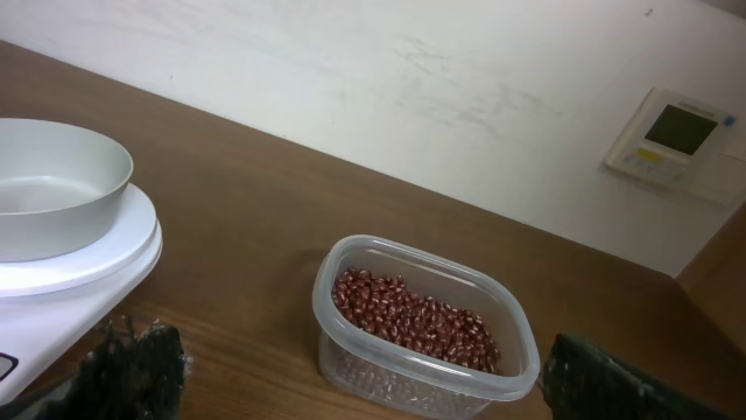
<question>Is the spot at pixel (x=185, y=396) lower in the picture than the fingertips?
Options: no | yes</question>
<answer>yes</answer>
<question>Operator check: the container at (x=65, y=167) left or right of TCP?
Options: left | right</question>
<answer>left</answer>
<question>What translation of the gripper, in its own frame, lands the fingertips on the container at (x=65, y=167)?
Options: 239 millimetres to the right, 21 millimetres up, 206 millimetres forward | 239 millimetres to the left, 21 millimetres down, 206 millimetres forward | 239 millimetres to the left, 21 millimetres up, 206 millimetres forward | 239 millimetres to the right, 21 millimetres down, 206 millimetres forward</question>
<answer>239 millimetres to the left, 21 millimetres down, 206 millimetres forward</answer>
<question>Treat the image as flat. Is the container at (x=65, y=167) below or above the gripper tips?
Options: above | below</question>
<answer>above</answer>
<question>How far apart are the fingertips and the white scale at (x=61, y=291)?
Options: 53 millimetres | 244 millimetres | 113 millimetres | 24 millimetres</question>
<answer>244 millimetres</answer>
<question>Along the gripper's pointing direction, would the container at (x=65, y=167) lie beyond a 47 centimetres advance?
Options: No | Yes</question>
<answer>No</answer>
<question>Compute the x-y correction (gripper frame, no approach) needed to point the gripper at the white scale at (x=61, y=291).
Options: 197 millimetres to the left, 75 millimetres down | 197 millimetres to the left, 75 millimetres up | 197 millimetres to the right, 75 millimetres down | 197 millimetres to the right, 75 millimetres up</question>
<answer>197 millimetres to the left, 75 millimetres down</answer>
